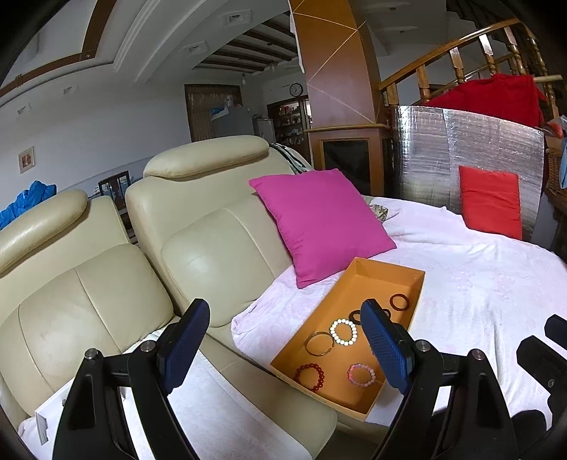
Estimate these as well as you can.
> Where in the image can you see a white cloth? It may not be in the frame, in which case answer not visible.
(220,417)
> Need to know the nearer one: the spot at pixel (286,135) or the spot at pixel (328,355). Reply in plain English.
Looking at the spot at pixel (286,135) and the spot at pixel (328,355), the camera sits closer to the spot at pixel (328,355).
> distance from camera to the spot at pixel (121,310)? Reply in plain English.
The camera sees the spot at pixel (121,310) at a depth of 43.7 cm.
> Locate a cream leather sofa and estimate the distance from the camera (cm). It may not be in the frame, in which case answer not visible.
(198,255), 54.4 cm
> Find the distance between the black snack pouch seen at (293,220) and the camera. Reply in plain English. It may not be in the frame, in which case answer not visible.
not visible
